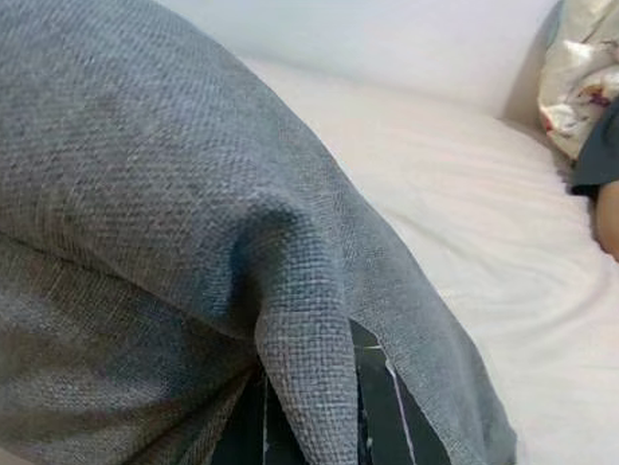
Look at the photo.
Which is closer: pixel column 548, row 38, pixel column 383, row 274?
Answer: It looks like pixel column 383, row 274 is nearer.
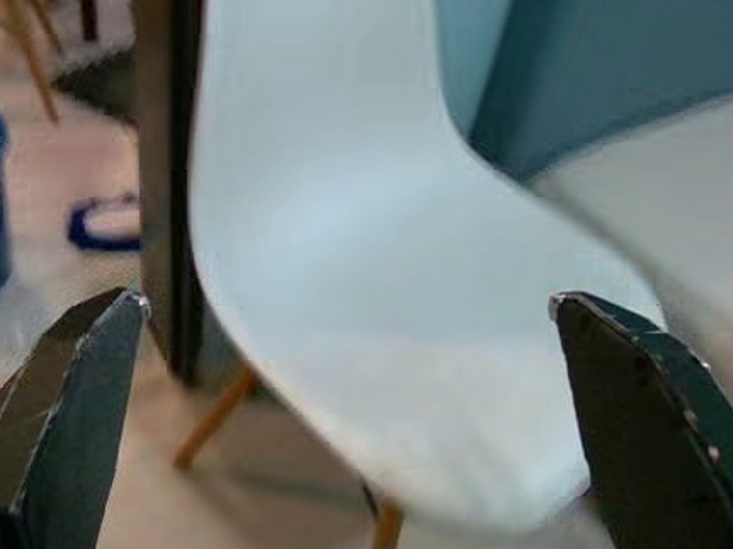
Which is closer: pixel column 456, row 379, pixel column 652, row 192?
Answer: It looks like pixel column 456, row 379 is nearer.
